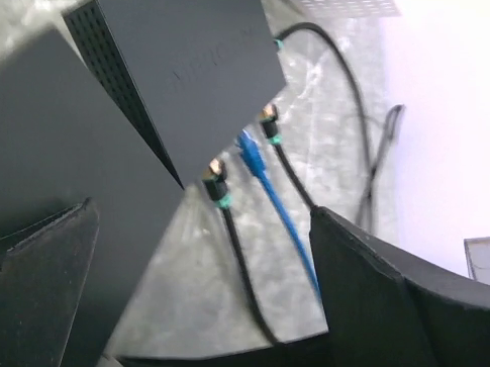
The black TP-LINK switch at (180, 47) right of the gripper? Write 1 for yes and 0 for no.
0
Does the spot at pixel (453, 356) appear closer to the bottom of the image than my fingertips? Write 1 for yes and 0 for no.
1
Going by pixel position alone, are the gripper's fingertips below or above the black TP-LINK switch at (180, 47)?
below
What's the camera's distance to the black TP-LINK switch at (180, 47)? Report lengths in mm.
204 millimeters
